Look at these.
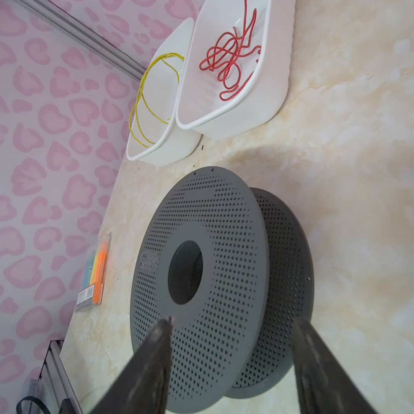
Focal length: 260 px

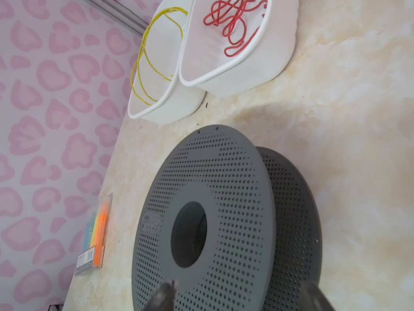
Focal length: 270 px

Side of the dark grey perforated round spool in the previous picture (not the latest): right.
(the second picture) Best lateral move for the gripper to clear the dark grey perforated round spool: left.
